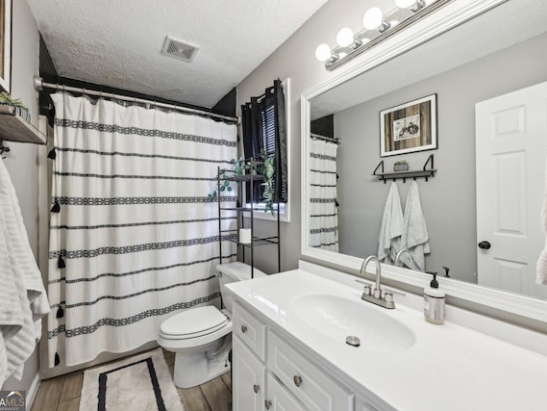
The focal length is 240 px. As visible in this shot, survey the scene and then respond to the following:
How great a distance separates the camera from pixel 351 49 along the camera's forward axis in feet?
4.08

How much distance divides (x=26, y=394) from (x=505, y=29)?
2865 mm

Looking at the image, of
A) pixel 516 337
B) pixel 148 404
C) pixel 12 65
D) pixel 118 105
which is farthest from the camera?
pixel 118 105

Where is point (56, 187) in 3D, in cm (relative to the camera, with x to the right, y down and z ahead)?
(-145, -12, 162)

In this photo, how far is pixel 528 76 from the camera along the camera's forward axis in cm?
75

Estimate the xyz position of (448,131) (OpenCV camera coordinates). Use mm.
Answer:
(675, -286, 948)

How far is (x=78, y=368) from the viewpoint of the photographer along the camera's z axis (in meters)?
1.78

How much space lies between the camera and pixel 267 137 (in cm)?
188

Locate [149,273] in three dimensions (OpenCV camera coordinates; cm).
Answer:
(-98, 54, 193)

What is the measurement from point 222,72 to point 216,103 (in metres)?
0.67

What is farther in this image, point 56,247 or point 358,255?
point 56,247

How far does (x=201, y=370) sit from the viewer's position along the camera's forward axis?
1665mm

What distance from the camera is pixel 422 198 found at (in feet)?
3.39

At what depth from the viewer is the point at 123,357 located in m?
1.93

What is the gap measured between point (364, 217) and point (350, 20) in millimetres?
1030

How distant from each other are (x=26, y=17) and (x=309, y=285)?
2181 mm

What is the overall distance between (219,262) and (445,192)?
1.83 metres

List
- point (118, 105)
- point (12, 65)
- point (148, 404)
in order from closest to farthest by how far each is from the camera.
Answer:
1. point (12, 65)
2. point (148, 404)
3. point (118, 105)

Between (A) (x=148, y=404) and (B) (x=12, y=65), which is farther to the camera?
(A) (x=148, y=404)

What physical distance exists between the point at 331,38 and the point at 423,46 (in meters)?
0.57

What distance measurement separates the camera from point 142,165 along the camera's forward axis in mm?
1909

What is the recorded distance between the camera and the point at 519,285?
2.52 ft

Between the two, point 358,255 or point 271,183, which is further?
point 271,183
